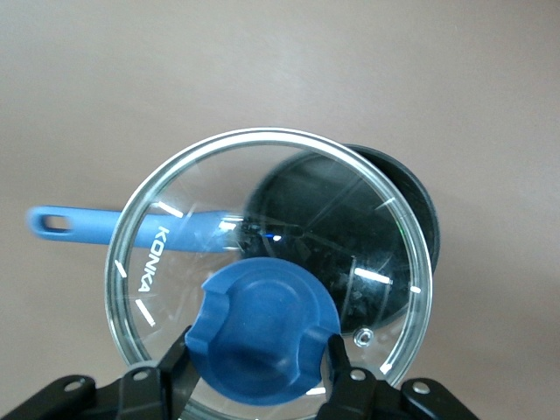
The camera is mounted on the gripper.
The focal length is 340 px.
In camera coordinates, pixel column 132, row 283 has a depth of 180 millimeters.
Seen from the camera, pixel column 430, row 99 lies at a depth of 337 millimeters.
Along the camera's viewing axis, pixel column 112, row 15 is 336 millimeters out.
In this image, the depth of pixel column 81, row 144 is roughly 367 millimeters.
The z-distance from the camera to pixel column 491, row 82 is 331 millimeters.
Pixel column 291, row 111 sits 348 millimeters from the camera.
